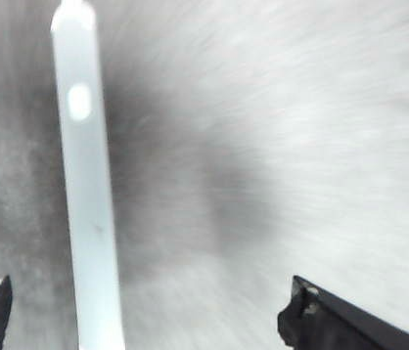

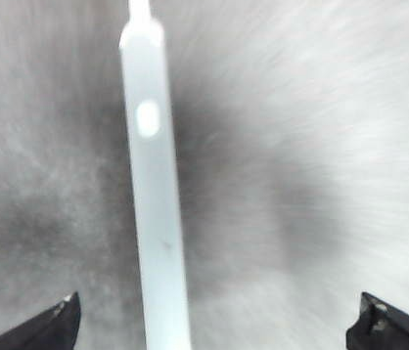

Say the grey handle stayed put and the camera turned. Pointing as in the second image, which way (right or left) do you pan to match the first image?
Right
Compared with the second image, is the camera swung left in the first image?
No
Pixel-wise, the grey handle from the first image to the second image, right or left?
Right
